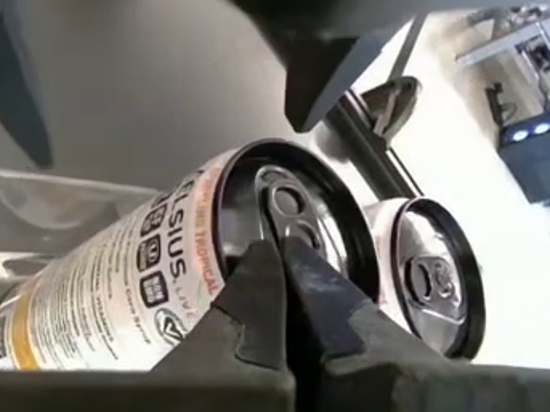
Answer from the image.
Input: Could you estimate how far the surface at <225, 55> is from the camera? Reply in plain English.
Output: Somewhere near 34.1 centimeters.
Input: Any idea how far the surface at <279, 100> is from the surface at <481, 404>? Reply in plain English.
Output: Around 34.6 centimeters.
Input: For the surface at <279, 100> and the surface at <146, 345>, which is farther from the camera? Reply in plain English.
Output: The surface at <279, 100>, it's more distant.
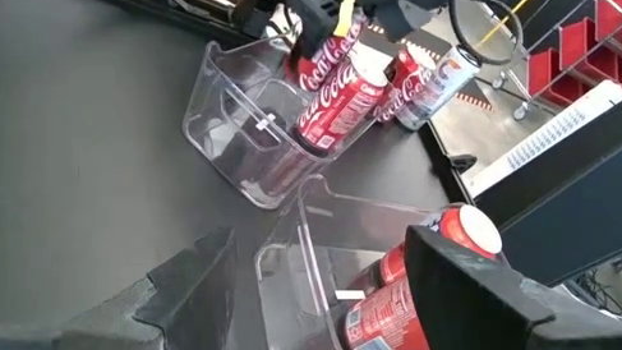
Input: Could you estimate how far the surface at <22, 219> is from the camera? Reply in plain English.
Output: Somewhere near 31.0 centimeters.
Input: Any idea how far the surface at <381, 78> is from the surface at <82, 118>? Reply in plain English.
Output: Around 33.7 centimeters.
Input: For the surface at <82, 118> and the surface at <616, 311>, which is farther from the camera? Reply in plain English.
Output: The surface at <616, 311>, it's more distant.
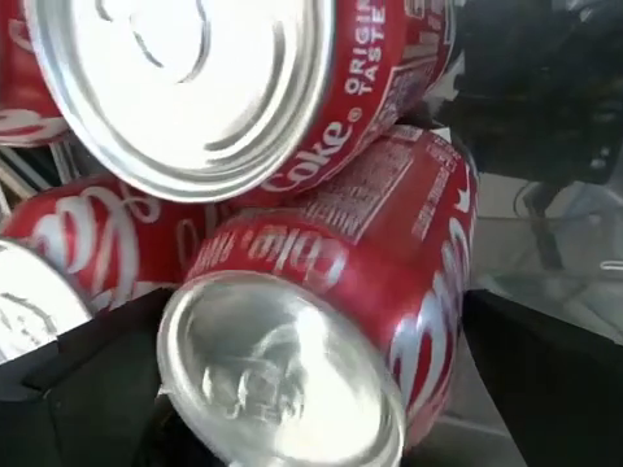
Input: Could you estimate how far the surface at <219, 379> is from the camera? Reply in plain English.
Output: Somewhere near 8.5 centimeters.
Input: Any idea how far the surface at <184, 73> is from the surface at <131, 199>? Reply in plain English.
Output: Around 5.1 centimeters.
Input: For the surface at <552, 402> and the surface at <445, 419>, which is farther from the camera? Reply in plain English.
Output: The surface at <445, 419>, it's more distant.
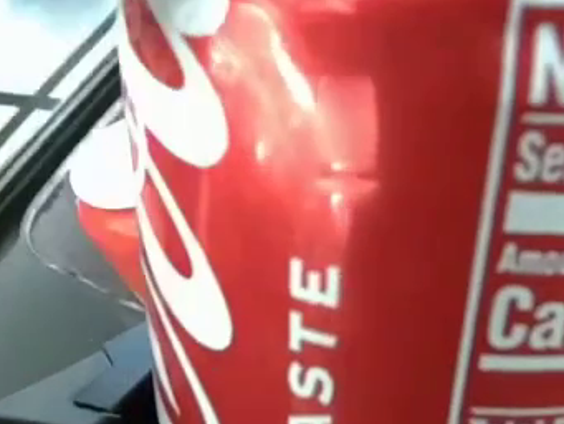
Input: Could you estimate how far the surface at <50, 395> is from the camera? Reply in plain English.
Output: Somewhere near 6.5 centimeters.
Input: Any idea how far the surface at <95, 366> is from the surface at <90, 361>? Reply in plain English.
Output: Around 0.2 centimeters.
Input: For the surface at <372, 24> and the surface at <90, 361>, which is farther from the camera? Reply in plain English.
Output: The surface at <90, 361>, it's more distant.
